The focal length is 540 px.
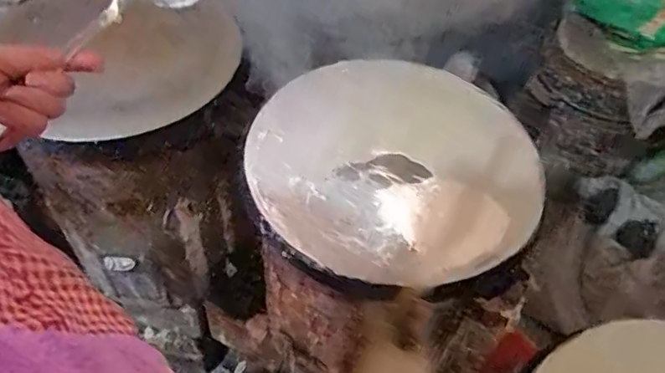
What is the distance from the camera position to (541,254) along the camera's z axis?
4.783 feet

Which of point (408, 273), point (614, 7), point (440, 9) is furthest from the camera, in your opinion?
point (440, 9)

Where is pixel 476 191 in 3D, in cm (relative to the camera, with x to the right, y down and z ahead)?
(17.5, 0.6, 66.0)

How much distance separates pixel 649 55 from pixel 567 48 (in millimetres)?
183

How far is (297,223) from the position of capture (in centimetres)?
62.2

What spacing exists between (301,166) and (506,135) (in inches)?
10.98

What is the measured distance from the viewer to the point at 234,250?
103.6cm

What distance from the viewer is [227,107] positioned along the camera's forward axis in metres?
0.743

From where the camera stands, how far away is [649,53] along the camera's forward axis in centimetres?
120.5

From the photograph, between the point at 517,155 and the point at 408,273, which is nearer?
the point at 408,273

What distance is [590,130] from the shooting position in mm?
1396

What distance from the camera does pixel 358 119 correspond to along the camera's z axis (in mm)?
749

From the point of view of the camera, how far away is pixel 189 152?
0.749 metres

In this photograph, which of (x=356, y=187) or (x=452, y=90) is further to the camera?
(x=452, y=90)

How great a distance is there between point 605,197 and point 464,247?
961 millimetres

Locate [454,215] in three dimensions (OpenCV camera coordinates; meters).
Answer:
(0.145, 0.034, 0.642)

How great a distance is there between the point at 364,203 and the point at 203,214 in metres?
0.367

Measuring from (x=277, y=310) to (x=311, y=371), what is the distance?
0.125m

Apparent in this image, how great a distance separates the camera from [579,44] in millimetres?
1289

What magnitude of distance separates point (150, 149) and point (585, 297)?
1.124 m

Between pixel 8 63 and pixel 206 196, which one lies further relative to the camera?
pixel 206 196

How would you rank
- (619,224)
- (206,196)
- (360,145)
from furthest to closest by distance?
(619,224) > (206,196) > (360,145)

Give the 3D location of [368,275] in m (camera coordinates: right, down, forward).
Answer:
(0.039, 0.098, 0.595)
